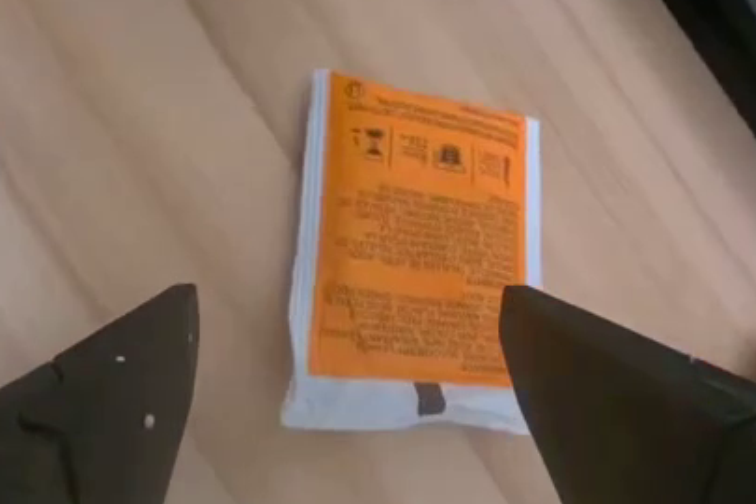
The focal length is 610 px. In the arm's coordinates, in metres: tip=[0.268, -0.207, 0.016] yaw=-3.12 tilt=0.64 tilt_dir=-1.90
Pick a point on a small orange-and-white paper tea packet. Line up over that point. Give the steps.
Small orange-and-white paper tea packet: pixel (419, 239)
Spot straight below the gripper: (321, 317)
Gap right in the image ≈ 0.023 m
Gap up in the image ≈ 0.017 m
Image right, in the arm's axes = (cos(yaw), sin(yaw)) = (cos(-3.12), sin(-3.12)) = (-1.000, -0.022)
Image up, in the arm's axes = (-sin(yaw), cos(yaw)) = (0.022, -1.000)
Move = gap right · image right + gap up · image up = 0.023 · (-1.000, -0.022) + 0.017 · (0.022, -1.000) = (-0.023, -0.018) m
New position = tip + move = (0.268, -0.207) + (-0.023, -0.018) = (0.245, -0.225) m
Length of the move = √((-0.023)² + (-0.018)²) = 0.029 m
Already lined up (within 0.02 m)? 0.029 ≥ 0.02, so no
